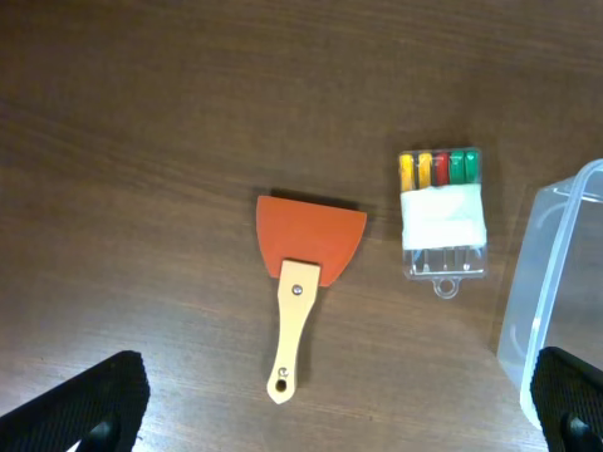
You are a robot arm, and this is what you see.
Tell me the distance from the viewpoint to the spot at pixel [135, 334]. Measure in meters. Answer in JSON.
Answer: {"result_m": 0.405}
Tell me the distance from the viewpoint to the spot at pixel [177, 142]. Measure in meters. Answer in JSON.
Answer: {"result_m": 0.397}
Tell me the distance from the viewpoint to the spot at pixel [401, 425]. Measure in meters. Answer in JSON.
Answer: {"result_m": 0.362}
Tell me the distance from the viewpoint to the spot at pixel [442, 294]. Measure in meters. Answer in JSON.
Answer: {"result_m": 0.350}
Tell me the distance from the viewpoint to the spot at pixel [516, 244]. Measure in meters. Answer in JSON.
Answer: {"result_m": 0.345}
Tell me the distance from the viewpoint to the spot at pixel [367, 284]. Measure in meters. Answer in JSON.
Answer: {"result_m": 0.367}
